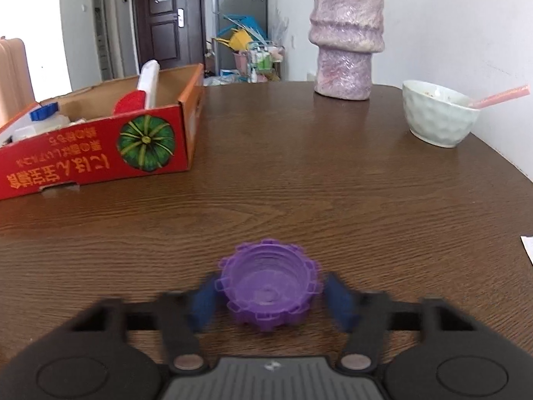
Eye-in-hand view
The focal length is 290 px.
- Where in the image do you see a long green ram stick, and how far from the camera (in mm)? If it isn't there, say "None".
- None
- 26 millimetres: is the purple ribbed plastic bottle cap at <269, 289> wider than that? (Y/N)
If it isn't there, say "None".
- Y.
